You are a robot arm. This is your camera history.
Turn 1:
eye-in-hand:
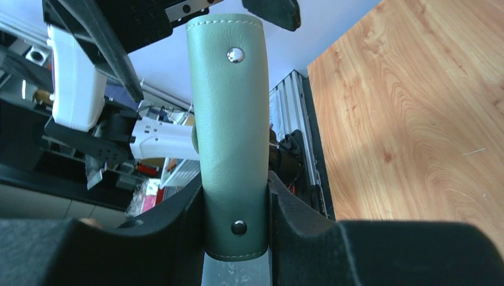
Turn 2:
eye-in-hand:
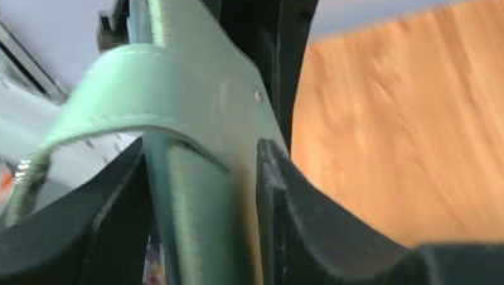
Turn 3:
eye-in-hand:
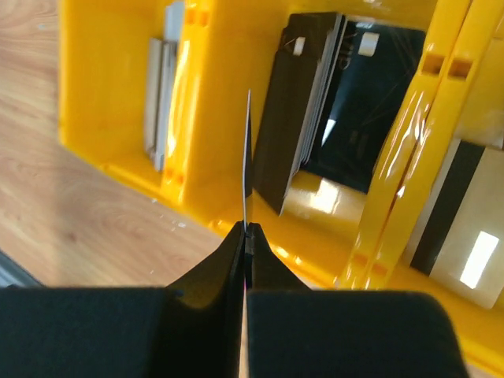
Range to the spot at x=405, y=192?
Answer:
0.138 m.
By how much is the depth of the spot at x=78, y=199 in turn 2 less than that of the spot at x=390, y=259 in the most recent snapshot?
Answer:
0.048 m.
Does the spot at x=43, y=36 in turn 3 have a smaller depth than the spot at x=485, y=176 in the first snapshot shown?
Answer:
Nope.
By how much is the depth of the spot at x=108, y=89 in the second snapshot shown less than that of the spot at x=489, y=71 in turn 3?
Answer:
0.048 m.
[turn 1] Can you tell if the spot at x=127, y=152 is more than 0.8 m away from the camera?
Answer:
Nope.
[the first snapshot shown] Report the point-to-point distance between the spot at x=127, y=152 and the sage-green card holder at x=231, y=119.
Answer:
0.383 m.
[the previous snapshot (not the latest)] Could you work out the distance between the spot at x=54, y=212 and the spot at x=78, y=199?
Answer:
0.007 m.
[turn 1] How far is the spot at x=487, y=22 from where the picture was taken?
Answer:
0.349 m.
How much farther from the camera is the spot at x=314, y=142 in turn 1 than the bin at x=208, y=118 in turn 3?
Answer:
0.361 m.
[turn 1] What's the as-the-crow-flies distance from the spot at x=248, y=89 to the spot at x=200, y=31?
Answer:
0.029 m.
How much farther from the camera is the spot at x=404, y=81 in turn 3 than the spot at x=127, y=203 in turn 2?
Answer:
0.068 m.
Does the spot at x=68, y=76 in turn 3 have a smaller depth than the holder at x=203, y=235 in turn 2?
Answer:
Nope.
